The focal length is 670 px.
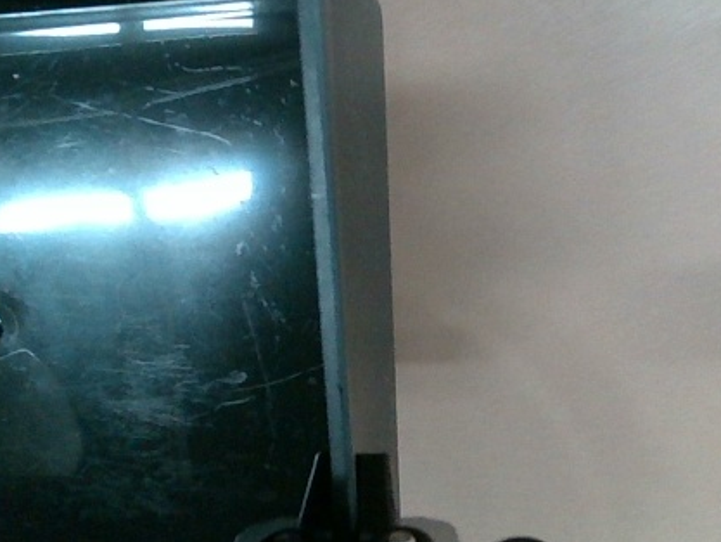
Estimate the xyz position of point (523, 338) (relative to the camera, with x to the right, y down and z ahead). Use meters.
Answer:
(0.062, 0.025, 0.251)

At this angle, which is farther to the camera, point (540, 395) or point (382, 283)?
point (540, 395)

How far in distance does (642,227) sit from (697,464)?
0.099m

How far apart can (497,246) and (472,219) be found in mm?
14

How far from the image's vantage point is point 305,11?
0.107 m

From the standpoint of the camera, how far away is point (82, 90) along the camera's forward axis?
221 millimetres

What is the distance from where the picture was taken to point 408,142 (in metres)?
0.234

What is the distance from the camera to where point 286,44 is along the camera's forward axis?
8.12 inches

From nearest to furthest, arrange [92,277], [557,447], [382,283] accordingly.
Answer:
[382,283] → [92,277] → [557,447]

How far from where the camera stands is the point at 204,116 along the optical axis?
21.7 cm

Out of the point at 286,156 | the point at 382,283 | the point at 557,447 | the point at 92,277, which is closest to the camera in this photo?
the point at 382,283

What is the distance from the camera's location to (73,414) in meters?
0.252

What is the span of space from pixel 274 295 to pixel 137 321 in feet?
0.167

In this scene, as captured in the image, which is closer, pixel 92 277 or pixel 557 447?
pixel 92 277

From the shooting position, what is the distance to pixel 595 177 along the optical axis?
0.225 m

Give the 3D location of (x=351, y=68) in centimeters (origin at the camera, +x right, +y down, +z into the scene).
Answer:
(-0.2, -4.0, 13.2)

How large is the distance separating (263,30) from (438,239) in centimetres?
9.4

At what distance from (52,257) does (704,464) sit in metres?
0.254

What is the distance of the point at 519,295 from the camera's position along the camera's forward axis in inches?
9.65

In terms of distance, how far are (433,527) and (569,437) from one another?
6.3 cm

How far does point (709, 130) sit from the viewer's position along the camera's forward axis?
21.2 cm

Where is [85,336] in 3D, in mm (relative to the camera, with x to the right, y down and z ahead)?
(-98, 23, 245)

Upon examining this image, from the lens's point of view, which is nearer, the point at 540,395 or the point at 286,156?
the point at 286,156
